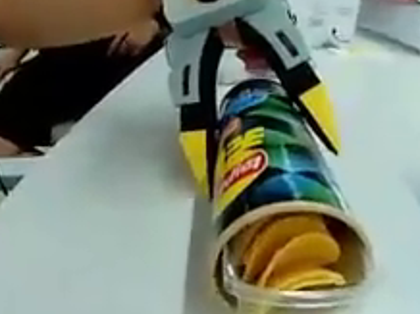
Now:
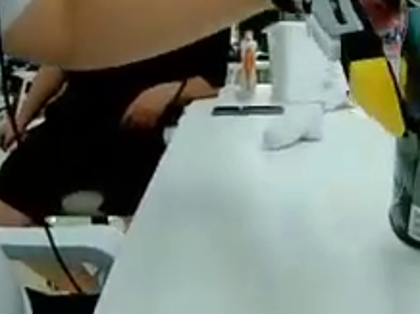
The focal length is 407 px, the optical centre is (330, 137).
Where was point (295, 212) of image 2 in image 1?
hidden
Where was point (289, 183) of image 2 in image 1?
hidden
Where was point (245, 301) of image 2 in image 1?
[93, 247]
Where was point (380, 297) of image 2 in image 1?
hidden
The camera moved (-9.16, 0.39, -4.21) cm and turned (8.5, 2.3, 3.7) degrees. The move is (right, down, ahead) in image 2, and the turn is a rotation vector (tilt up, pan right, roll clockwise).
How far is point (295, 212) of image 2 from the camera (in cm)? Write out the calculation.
In image 1: hidden, so can't triangulate
Depth by eye ~ 37.5 cm
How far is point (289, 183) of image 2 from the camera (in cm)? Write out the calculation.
In image 1: hidden, so can't triangulate
Depth by eye ~ 45.8 cm
